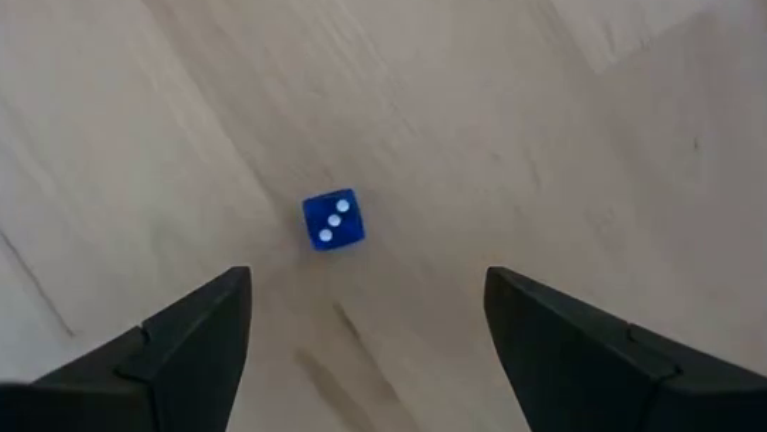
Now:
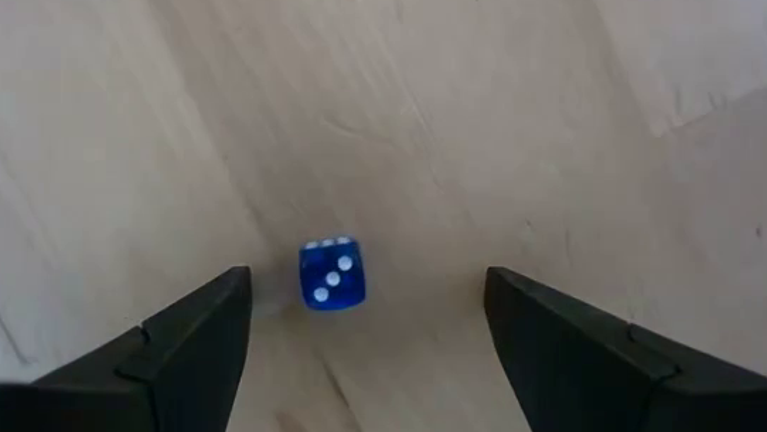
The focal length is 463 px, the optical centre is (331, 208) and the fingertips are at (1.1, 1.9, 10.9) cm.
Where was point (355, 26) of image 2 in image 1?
[328, 5]
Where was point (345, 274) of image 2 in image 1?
[344, 215]
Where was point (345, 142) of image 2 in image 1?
[331, 107]
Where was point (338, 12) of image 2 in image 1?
out of view
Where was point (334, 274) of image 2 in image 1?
[335, 216]
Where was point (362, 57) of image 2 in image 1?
[337, 31]
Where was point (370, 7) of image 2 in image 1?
out of view
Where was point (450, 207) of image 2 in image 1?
[428, 152]
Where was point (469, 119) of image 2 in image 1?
[433, 74]
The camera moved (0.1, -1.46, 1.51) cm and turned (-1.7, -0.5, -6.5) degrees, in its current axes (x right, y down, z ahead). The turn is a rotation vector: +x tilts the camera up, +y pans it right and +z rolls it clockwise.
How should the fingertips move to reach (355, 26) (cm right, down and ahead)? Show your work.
In image 1: (328, 5)
Lens distortion: small
Without the rotation = (328, 5) rotated by (1.7, 0.5, 6.5) degrees = (356, -10)
Disparity in y = -10 - 26 = -36 px
Pixels from centre = -10 - 208 = -218 px
Depth = (focal length · move down - pixels from centre · move ahead) / disparity = (463 · (-1.46) - (-218) · 1.51) / (-36) = (-675.98 - (-329.18)) / (-36) = -346.8 / (-36) = 9.6 cm
Right of the camera = (x - centre x) · depth / focal length = (355 - 331) · 9.6 / 463 = 0.5 cm
Down from the camera = (y - centre y) · depth / focal length = (26 - 208) · 9.6 / 463 = -3.8 cm
Offset = (right, down, depth) - fingertips = (0.5, -3.8, 9.6) - (1.1, 1.9, 10.9) = (-0.6, -5.7, -1.3) cm
Would closing now pinch that exact spot? no
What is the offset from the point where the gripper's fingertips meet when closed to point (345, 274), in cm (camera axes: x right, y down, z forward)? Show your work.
In image 1: (344, 215)
Lens distortion: small
Without the rotation = (344, 215) rotated by (1.7, 0.5, 6.5) degrees = (348, 203)
Disparity in y = 203 - 274 = -71 px
Pixels from centre = 203 - 208 = -5 px
Depth = (focal length · move down - pixels from centre · move ahead) / disparity = (463 · (-1.46) - (-5) · 1.51) / (-71) = (-675.98 - (-7.55)) / (-71) = -668.43 / (-71) = 9.4 cm
Right of the camera = (x - centre x) · depth / focal length = (345 - 331) · 9.4 / 463 = 0.3 cm
Down from the camera = (y - centre y) · depth / focal length = (274 - 208) · 9.4 / 463 = 1.3 cm
Offset = (right, down, depth) - fingertips = (0.3, 1.3, 9.4) - (1.1, 1.9, 10.9) = (-0.8, -0.6, -1.5) cm
Would closing now pinch that exact spot? maybe
